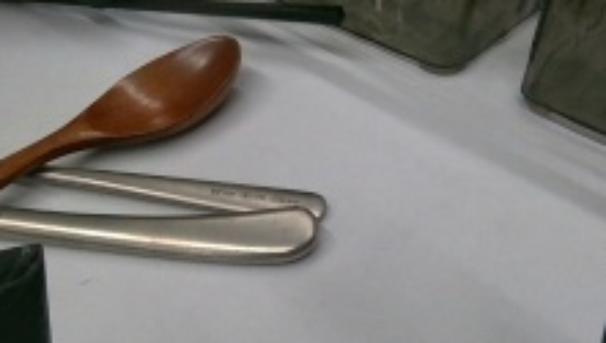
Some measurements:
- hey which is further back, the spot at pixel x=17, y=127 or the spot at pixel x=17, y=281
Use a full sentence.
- When the spot at pixel x=17, y=127 and the spot at pixel x=17, y=281 are compared by camera distance, the farther is the spot at pixel x=17, y=127.
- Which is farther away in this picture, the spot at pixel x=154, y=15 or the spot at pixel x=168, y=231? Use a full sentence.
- Of the spot at pixel x=154, y=15 and the spot at pixel x=168, y=231, the more remote from the camera is the spot at pixel x=154, y=15.
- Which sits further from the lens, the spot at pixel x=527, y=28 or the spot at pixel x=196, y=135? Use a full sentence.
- Of the spot at pixel x=196, y=135 and the spot at pixel x=527, y=28, the more distant from the viewpoint is the spot at pixel x=527, y=28.
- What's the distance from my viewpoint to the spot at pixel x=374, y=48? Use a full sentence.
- From where the picture was taken, the spot at pixel x=374, y=48 is about 25.7 centimetres away.
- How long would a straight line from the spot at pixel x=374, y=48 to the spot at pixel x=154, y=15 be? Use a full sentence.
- The distance from the spot at pixel x=374, y=48 to the spot at pixel x=154, y=15 is 11.2 centimetres.
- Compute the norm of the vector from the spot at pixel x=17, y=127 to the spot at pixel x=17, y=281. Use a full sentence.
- The distance separating the spot at pixel x=17, y=127 and the spot at pixel x=17, y=281 is roughly 18.6 centimetres.
